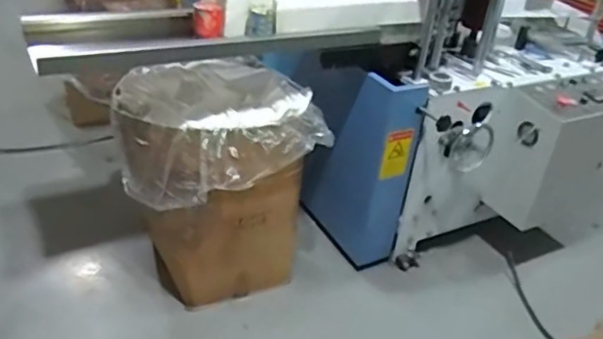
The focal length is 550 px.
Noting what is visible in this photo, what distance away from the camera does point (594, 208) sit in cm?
227.6

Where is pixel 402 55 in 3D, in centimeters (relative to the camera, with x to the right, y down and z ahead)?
(34.3, -38.6, 187.8)

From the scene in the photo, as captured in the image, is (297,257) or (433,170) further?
(297,257)

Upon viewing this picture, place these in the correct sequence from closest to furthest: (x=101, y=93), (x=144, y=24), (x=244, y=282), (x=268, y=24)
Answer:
1. (x=268, y=24)
2. (x=144, y=24)
3. (x=244, y=282)
4. (x=101, y=93)

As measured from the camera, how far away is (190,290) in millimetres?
1901

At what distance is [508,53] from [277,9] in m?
1.07

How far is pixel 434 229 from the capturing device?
2.10 meters

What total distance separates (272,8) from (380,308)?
1.00 meters

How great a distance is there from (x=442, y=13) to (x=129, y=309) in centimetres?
139.6

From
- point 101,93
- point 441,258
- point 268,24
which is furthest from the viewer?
point 101,93

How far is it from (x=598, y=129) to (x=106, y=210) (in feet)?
6.05

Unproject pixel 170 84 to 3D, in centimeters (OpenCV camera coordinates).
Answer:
(-43.0, -27.8, 181.4)

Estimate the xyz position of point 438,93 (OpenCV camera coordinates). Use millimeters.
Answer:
(443, -245, 1792)

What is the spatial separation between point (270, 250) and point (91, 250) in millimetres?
702

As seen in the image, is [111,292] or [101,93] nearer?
[111,292]

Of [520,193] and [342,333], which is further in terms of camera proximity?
[520,193]

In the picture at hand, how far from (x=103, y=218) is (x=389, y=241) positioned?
3.667 feet

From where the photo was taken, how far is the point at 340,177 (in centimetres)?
200.7

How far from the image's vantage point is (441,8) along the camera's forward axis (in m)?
1.74

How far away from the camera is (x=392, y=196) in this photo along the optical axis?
192.6cm

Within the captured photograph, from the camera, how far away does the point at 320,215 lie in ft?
6.97

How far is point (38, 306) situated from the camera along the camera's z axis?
1816 millimetres

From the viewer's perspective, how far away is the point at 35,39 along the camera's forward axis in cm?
156.6
